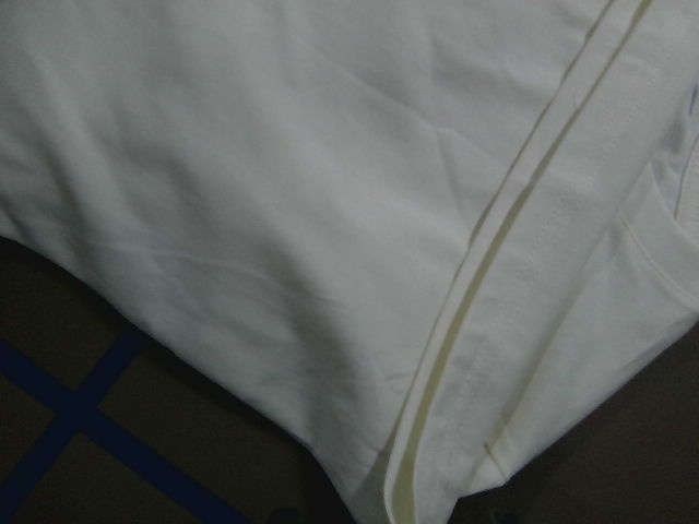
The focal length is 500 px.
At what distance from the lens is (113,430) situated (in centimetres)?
19.2

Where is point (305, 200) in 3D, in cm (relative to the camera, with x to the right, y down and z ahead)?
(-1.9, -2.5, 20.6)

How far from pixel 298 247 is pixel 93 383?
9.5 cm

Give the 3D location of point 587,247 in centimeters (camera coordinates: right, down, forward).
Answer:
(10.1, -0.6, 21.6)

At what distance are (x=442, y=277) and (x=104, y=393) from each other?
14.1 centimetres

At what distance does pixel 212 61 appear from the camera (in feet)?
0.702

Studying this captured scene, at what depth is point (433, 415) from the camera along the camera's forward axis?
0.197 meters

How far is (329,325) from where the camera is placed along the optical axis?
19.9 centimetres

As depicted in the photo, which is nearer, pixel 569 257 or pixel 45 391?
pixel 45 391

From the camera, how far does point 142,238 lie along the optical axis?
0.189 meters

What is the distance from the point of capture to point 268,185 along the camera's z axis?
8.00 inches

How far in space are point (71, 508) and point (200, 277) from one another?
3.84 inches

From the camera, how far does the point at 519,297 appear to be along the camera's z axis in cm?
21.0

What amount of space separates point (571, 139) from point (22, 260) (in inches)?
9.26

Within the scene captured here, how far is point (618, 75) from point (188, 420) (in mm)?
240

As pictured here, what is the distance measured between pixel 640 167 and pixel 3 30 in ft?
0.905

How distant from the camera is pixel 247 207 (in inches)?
7.77

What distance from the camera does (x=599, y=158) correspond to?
224 millimetres

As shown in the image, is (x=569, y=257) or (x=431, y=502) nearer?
(x=431, y=502)

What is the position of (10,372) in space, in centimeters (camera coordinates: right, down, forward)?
(-13.0, 4.3, 19.3)

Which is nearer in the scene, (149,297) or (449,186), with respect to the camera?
(149,297)
